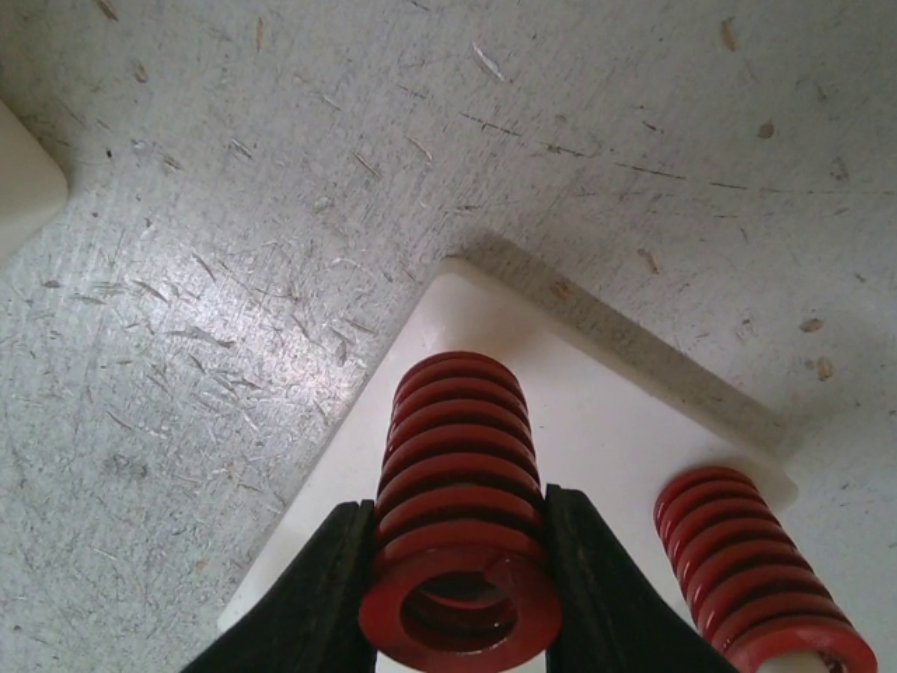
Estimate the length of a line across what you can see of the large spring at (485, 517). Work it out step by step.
Physical size ≈ 2.6 cm
Endpoints: (378, 501), (544, 526)
Apparent size = √((544 − 378)² + (526 − 501)²) = 168 px
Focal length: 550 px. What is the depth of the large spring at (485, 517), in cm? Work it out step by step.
Depth = focal length × physical size / apparent size = 550 × 2.6 / 168 = 8.5 cm
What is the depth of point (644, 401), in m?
0.160
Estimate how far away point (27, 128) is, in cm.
14.2
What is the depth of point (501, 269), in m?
0.147
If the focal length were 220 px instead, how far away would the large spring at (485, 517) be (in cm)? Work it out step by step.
Depth = focal length × physical size / apparent size = 220 × 2.6 / 168 = 3.4 cm
